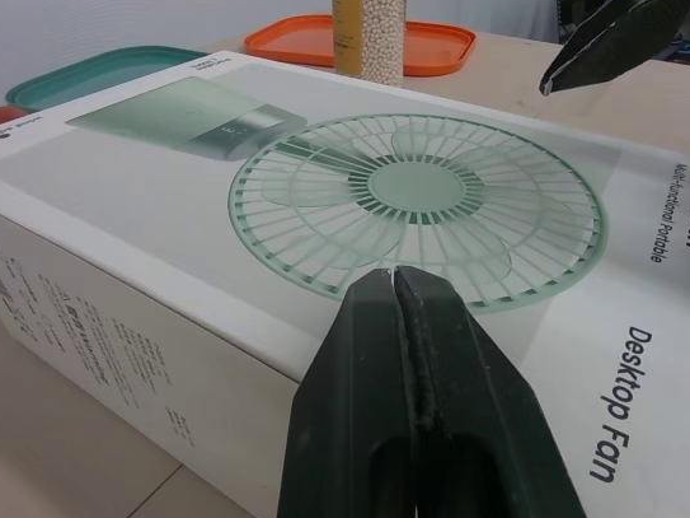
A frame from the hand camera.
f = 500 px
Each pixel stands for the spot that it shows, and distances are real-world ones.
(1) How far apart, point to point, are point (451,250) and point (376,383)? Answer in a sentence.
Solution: From point (451,250) to point (376,383) it is 7.0 cm.
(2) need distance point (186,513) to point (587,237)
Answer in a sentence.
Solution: A straight line from point (186,513) to point (587,237) would be 14.9 cm long.
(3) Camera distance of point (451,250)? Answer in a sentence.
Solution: Point (451,250) is at a depth of 12.5 cm.
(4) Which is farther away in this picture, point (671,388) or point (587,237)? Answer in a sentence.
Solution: Of point (671,388) and point (587,237), the camera is farther from point (587,237).
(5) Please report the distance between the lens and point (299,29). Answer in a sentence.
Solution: The estimated depth of point (299,29) from the camera is 60.6 cm.
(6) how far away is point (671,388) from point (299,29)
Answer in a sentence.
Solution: The 3D distance between point (299,29) and point (671,388) comes to 60.7 cm.
